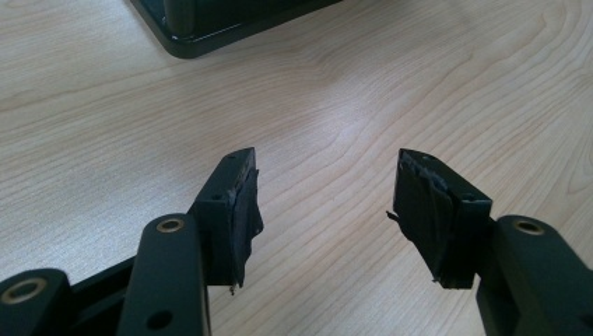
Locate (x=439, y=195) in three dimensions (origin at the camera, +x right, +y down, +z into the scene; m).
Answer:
(0.036, 0.007, 0.077)

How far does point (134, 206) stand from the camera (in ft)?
0.463

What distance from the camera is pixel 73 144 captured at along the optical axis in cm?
14.3

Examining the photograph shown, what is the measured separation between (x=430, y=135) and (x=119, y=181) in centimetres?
19.0

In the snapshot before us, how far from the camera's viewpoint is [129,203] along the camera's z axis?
0.141 m

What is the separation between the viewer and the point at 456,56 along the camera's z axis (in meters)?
0.247

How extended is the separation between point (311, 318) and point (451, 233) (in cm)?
9.8

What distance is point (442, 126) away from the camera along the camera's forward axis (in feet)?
0.705

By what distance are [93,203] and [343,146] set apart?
13.4 centimetres

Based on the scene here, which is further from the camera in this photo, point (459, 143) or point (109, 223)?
point (459, 143)

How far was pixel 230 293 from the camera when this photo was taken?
0.452 ft

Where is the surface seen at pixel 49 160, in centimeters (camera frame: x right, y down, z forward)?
(-11.3, -0.4, 13.8)

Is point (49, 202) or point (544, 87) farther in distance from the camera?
point (544, 87)

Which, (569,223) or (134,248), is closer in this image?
(134,248)

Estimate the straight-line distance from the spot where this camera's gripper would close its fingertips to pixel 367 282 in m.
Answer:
0.075

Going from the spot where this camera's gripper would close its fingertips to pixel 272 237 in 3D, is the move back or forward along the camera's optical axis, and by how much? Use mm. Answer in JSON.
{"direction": "forward", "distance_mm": 41}

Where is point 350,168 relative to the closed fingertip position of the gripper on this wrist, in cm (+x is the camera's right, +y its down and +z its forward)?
(2.2, -0.7, 6.8)

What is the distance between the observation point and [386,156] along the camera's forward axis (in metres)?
0.192

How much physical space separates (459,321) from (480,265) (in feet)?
0.399

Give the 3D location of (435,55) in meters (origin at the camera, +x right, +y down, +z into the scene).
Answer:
(0.111, -0.090, 0.240)

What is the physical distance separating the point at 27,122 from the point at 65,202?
0.143ft

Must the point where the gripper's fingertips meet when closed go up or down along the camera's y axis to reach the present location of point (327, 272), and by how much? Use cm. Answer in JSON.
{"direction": "down", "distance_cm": 4.6}

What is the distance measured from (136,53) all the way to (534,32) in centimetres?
35.3

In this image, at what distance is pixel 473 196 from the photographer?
0.070 metres

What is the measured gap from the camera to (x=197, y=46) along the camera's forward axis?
17.3 centimetres

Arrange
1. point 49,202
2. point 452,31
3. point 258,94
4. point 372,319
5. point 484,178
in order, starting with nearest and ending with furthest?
point 49,202, point 372,319, point 258,94, point 484,178, point 452,31

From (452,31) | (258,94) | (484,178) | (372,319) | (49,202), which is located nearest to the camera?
(49,202)
